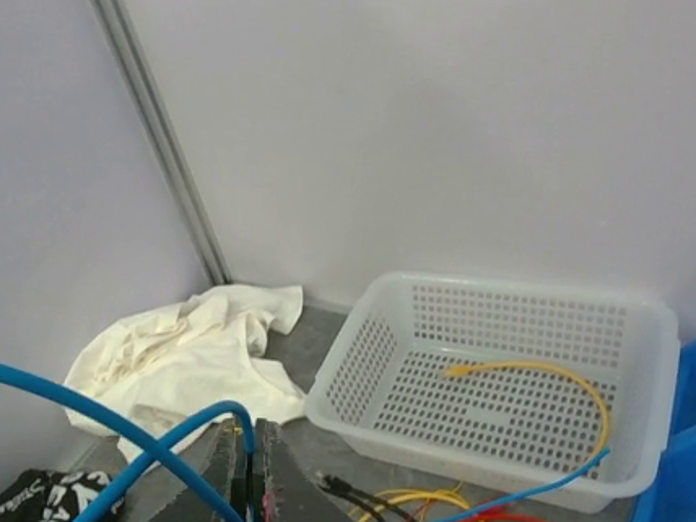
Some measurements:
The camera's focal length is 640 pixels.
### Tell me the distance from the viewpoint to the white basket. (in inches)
29.0 in

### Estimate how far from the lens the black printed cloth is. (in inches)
31.6 in

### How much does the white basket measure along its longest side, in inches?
14.0 in

